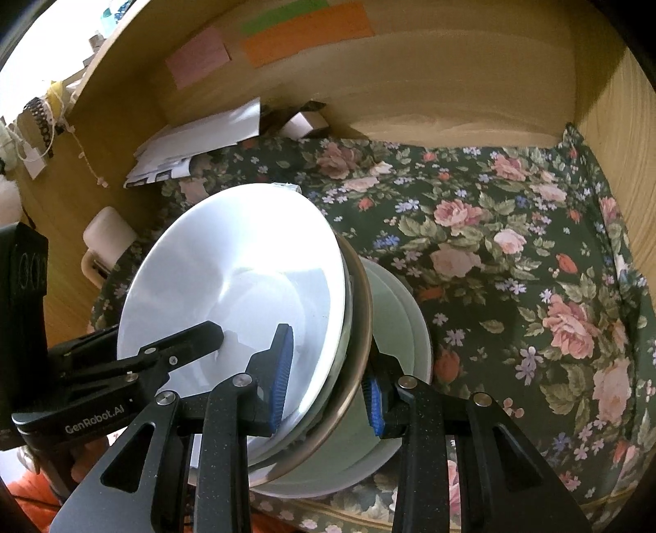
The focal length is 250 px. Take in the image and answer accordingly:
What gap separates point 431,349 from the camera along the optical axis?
0.491 feet

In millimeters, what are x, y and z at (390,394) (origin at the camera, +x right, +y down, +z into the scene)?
(23, 40, 74)

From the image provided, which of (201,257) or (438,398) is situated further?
(201,257)

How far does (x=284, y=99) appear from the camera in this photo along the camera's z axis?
357 millimetres

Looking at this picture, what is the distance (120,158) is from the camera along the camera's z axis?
0.343 m

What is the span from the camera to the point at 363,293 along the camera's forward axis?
0.101 meters

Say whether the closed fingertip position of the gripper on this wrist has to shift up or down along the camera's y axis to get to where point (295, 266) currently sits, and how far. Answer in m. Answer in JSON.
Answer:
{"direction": "up", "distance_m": 0.039}

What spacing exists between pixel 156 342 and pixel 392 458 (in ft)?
0.519

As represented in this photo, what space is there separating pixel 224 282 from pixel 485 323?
19.0cm

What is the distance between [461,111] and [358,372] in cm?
39.5

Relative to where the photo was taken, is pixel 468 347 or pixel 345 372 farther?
pixel 468 347

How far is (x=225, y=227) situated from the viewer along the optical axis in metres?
0.153

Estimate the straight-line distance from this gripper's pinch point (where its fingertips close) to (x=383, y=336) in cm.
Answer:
4.8

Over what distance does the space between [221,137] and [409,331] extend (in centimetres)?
32.7

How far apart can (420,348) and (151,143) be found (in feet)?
1.848

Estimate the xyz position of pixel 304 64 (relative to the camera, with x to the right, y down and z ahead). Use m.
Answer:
(-0.027, -0.321, 0.297)

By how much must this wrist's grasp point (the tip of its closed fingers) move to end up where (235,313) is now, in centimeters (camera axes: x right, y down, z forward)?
(-5.6, -1.0, 2.4)

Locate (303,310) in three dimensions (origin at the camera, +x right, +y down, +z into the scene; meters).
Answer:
(-0.009, 0.020, 0.133)

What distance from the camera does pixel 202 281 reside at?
162 millimetres

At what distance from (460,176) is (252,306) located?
1.022ft

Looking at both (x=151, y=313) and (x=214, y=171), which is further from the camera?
(x=214, y=171)

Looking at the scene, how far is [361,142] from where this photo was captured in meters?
0.343

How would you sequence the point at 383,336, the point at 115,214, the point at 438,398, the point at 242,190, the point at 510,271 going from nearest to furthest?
the point at 438,398
the point at 242,190
the point at 383,336
the point at 510,271
the point at 115,214

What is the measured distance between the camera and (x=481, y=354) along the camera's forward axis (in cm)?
14.3

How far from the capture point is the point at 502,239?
8.13 inches

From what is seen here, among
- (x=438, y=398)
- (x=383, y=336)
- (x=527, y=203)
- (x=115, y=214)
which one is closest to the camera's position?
(x=438, y=398)

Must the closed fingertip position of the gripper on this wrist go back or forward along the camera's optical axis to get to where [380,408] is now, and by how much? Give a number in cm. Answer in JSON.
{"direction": "back", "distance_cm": 5.9}
